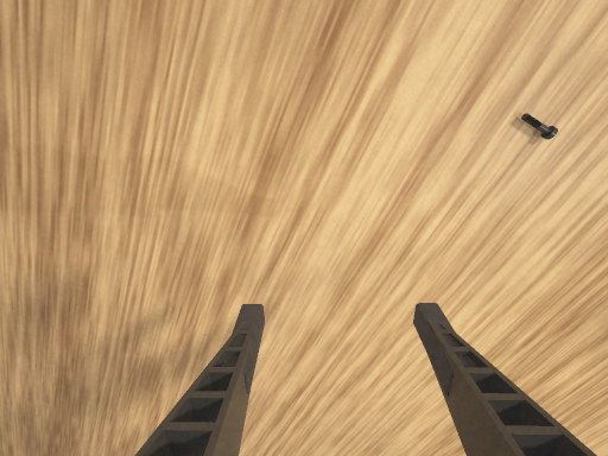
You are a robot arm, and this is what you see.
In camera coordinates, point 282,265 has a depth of 227 mm.
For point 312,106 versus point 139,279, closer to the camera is point 312,106.
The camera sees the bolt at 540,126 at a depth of 170 mm.
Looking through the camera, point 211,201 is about 205 mm away.
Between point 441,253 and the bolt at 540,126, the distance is 99 mm.
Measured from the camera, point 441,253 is 217 mm away.
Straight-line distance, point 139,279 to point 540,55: 311 mm.
